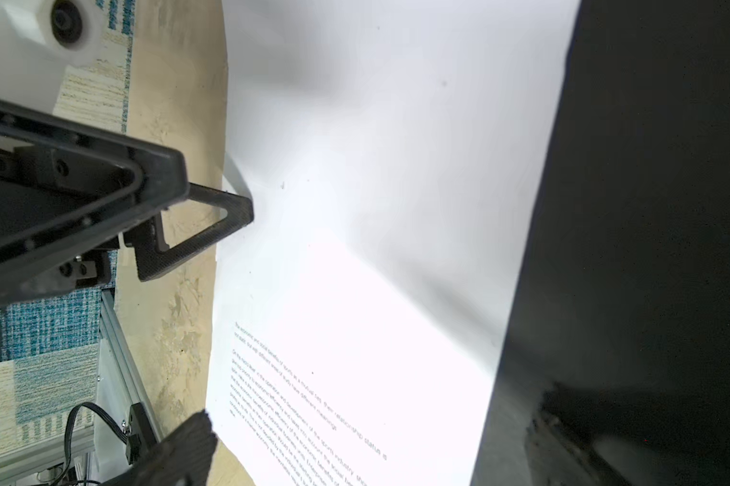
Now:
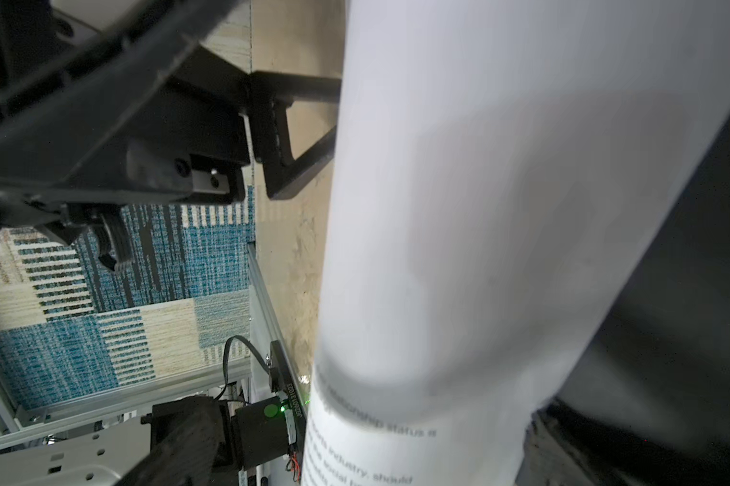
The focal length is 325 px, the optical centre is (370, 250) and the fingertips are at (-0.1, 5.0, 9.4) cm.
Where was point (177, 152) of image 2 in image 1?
[64, 260]
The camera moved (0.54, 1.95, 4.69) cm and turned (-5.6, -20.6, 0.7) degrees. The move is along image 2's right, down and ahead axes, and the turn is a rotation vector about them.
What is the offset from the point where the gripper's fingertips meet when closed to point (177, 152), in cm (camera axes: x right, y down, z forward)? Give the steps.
Same point in image 1: (64, 260)
Lens distortion: small, but non-square pixels can throw off triangulation
Depth ≈ 13.3 cm
Right of the camera ≈ -7.9 cm
Down from the camera ≈ -3.8 cm
From the fingertips = (right, down, depth) − fingertips = (-7.9, -3.8, 13.3) − (-0.1, 5.0, 9.4) = (-7.8, -8.8, 3.9) cm
Is that point where the fingertips would close? no
